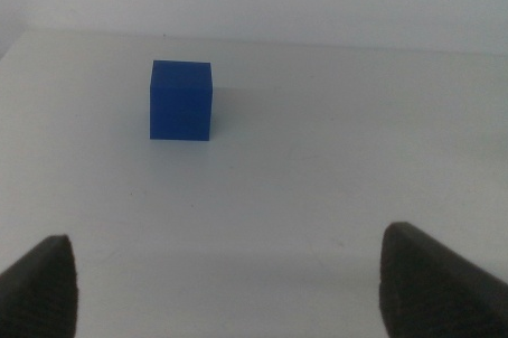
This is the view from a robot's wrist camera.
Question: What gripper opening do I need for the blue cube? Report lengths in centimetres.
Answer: 5.0

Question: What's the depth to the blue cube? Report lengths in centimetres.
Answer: 41.3

